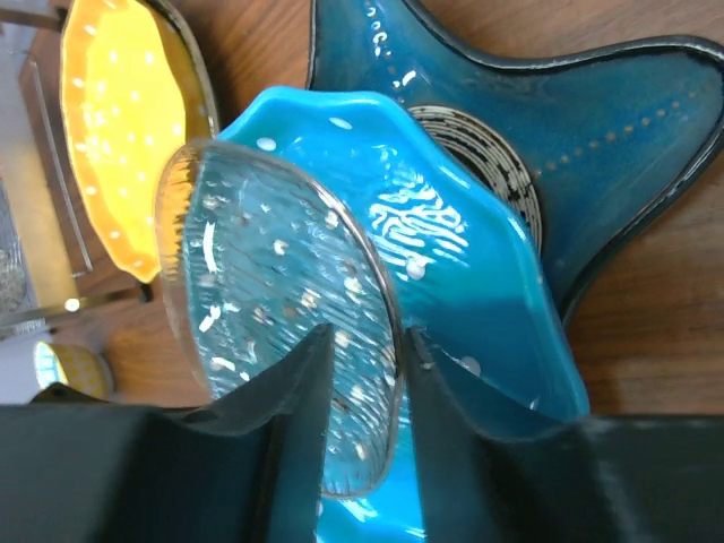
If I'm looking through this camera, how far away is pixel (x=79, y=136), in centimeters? About 36.1 centimeters.
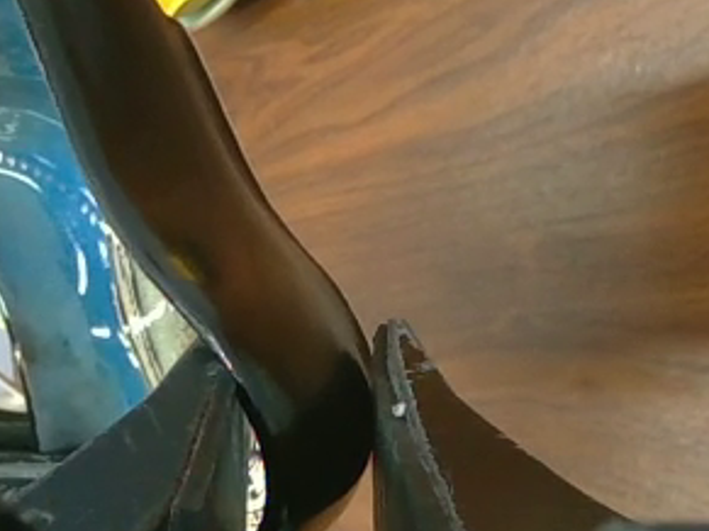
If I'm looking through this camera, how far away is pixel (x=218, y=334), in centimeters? About 12.6 centimeters.
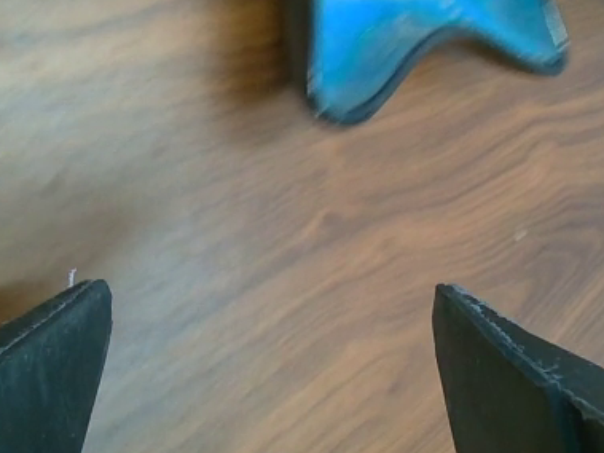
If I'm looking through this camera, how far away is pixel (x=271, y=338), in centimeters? About 23.3 centimeters.
